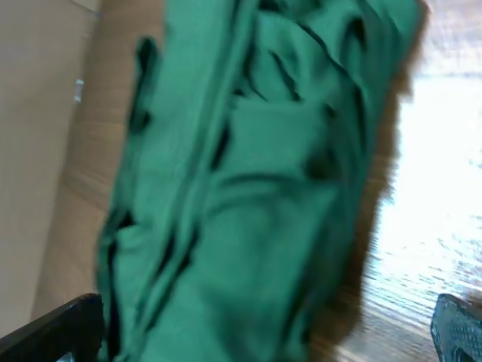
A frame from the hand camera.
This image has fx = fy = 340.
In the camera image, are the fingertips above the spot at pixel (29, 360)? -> Yes.
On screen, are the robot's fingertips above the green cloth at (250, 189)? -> No.
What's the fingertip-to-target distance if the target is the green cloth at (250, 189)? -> 0.039 metres.
